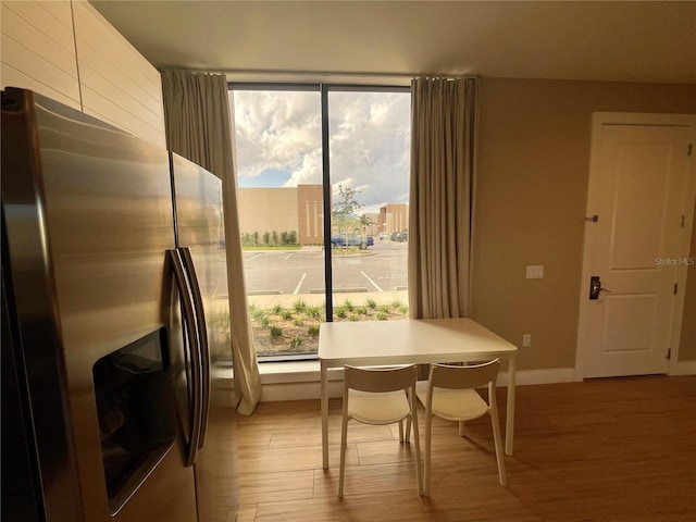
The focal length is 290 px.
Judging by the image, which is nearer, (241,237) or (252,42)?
(252,42)

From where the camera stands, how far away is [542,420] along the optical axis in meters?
2.28

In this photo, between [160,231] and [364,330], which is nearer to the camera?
[160,231]

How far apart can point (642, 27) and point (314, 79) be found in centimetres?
223

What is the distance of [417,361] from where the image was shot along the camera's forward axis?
1790 millimetres

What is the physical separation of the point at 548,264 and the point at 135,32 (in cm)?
362

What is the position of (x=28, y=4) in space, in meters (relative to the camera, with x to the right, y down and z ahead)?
(-0.88, -0.70, 0.80)

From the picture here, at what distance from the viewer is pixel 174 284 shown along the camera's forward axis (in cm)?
92

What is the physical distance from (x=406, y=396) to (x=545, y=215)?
2.05 m

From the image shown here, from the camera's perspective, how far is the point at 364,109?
2.59m

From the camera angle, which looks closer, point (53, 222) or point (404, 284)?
point (53, 222)

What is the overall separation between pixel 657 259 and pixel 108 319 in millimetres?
4045

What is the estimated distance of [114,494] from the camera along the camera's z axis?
2.29ft

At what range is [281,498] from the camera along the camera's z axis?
1.66 metres

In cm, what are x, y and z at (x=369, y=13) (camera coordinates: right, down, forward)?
(12, -144, 170)

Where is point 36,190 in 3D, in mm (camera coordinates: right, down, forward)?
(-540, -121, 504)

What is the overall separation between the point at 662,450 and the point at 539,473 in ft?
3.13

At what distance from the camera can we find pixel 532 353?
276cm

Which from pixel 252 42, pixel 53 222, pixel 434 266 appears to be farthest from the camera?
pixel 434 266

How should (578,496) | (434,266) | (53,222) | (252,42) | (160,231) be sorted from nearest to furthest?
(53,222) < (160,231) < (578,496) < (252,42) < (434,266)

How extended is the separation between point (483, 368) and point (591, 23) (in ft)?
7.26

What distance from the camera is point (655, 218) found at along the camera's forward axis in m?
2.71

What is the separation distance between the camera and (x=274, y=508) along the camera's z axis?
1601 mm
